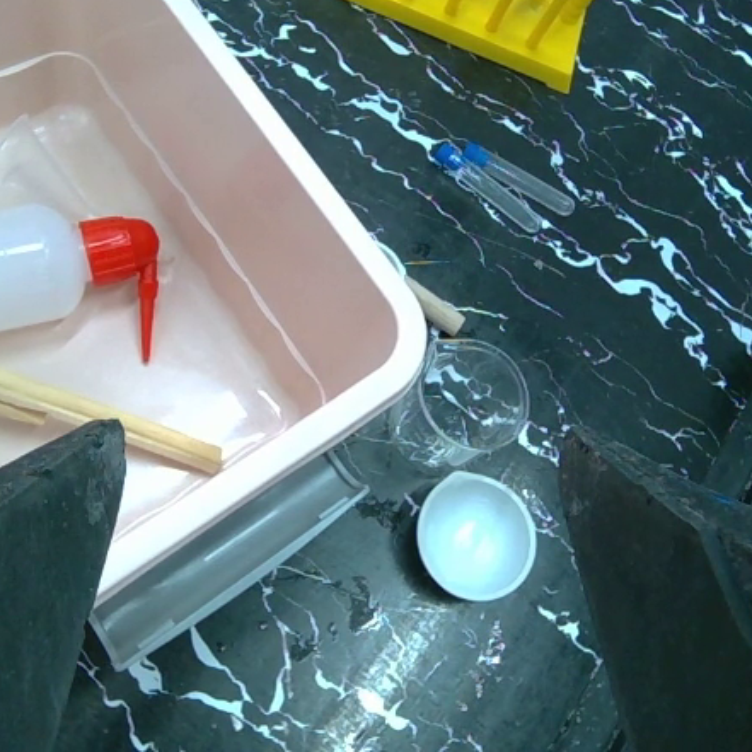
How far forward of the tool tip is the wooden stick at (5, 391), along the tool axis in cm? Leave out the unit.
12

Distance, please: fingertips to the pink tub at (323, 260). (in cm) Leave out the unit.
17

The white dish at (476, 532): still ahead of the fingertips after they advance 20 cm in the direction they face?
no

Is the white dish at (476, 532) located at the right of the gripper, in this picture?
yes

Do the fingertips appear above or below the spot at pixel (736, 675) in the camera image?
above

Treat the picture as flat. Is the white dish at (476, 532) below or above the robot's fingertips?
below

